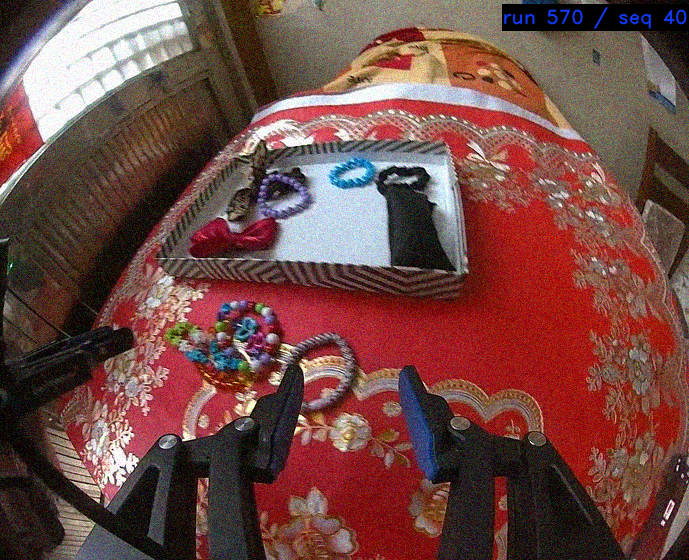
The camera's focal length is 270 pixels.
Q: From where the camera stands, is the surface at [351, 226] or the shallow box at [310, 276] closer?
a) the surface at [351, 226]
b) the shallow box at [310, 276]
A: b) the shallow box at [310, 276]
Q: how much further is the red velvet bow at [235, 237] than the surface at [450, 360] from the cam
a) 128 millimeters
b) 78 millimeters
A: b) 78 millimeters
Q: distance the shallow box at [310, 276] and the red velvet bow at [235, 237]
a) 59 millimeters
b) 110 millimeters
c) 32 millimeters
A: b) 110 millimeters
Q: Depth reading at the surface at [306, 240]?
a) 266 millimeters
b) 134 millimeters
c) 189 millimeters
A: a) 266 millimeters
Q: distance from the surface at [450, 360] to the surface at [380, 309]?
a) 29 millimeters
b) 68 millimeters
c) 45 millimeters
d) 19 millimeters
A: b) 68 millimeters
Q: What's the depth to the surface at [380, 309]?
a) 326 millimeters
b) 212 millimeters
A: b) 212 millimeters
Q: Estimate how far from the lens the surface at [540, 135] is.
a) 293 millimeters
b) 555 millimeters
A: a) 293 millimeters
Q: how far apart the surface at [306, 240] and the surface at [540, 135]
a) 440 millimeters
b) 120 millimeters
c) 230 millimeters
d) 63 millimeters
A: a) 440 millimeters
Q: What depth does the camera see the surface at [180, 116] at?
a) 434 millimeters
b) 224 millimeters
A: a) 434 millimeters
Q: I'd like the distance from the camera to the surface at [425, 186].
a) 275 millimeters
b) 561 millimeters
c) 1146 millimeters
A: a) 275 millimeters
